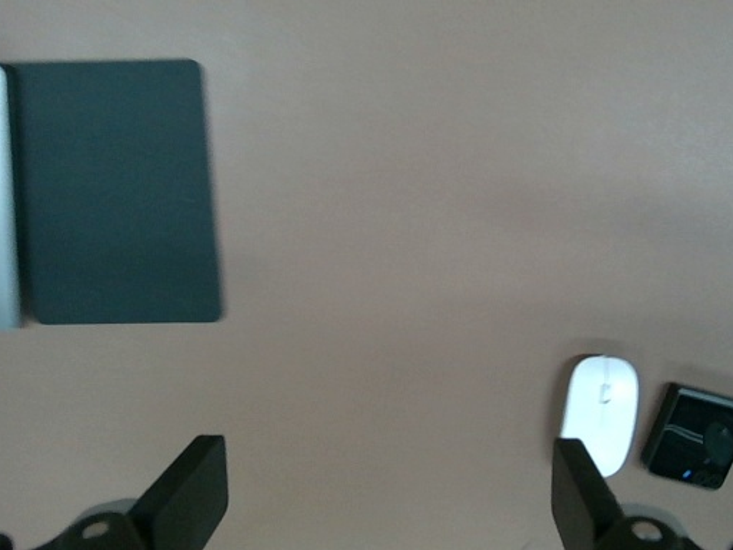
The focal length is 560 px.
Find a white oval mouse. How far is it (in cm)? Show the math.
Pixel: (602, 413)
Opposite edges: (563, 407), (636, 422)
Apparent span = √((636 − 563)² + (422 − 407)²) = 75 px
Physical span ≈ 6.3 cm
Depth = focal length × physical span / apparent span = 560 × 6.3 / 75 = 47.0 cm
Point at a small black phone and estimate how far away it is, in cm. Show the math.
Pixel: (699, 434)
Opposite edges: (680, 481), (713, 394)
Apparent span = √((713 − 680)² + (481 − 394)²) = 93 px
Physical span ≈ 8.5 cm
Depth = focal length × physical span / apparent span = 560 × 8.5 / 93 = 51.2 cm
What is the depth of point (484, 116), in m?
0.43
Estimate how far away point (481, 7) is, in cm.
41.3
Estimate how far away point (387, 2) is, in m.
0.41
